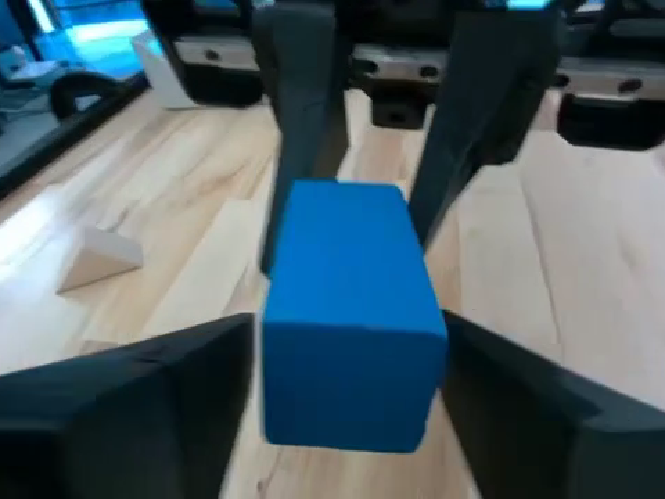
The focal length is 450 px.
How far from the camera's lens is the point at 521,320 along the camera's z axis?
0.233 meters

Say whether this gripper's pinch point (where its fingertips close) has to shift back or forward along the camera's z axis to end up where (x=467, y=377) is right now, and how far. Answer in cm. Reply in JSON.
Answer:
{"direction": "back", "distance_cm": 2.2}

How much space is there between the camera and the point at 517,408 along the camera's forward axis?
0.072 m

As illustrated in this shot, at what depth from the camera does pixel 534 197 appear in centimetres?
31.7

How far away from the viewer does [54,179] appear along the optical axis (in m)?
0.416

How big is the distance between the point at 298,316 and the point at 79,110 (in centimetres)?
61.6

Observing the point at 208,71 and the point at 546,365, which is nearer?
the point at 546,365

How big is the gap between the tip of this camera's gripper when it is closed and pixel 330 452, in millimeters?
100

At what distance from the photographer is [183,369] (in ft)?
0.219

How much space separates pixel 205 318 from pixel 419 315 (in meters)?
0.198

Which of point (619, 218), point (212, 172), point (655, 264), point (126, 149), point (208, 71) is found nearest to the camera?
point (208, 71)

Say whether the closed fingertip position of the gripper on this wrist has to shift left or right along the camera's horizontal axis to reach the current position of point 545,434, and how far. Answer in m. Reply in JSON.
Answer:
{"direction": "right", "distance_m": 0.028}

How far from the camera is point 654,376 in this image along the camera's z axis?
0.203m

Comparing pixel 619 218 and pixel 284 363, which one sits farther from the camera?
pixel 619 218

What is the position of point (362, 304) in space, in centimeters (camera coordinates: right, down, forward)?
(0.5, 1.0, 7.9)

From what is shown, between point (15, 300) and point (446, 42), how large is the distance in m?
0.297

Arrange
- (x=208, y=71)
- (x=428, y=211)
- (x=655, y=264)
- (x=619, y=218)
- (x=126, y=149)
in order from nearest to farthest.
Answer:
(x=428, y=211), (x=208, y=71), (x=655, y=264), (x=619, y=218), (x=126, y=149)

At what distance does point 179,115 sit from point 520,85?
1.508 ft

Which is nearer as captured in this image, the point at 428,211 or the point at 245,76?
the point at 428,211

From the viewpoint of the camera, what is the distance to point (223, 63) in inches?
6.62

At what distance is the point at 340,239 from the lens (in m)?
0.099

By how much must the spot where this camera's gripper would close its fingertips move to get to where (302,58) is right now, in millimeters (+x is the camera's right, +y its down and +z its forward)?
(-11, -77, 23)

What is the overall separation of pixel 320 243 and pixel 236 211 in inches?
10.01

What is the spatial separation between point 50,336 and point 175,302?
7.5 cm

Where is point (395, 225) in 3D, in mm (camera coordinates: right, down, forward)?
(14, -6, 107)

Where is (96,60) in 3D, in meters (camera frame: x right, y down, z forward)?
(-1.942, -1.554, 3.544)

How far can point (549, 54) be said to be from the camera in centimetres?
12.7
